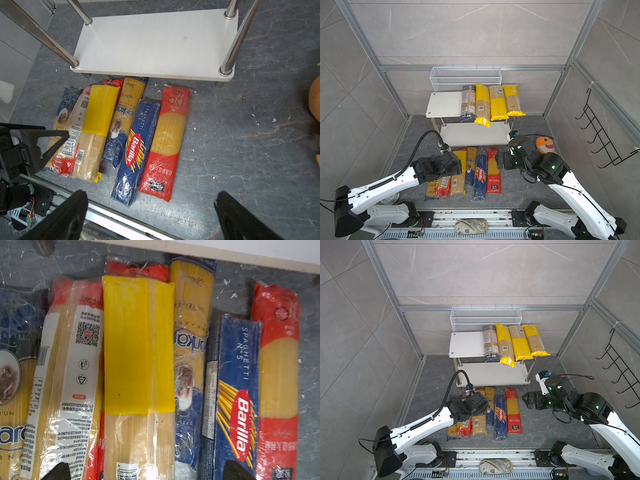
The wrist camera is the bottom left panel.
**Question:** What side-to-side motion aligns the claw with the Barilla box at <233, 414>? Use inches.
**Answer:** Right by 4.4 inches

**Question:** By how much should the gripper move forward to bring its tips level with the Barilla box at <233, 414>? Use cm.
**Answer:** Roughly 11.9 centimetres

